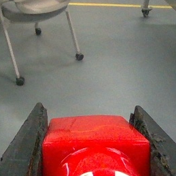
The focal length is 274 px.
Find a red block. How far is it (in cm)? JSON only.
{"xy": [94, 154], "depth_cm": 7.5}
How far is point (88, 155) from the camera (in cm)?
7.5
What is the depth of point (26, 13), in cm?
161.6
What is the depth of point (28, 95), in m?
1.645
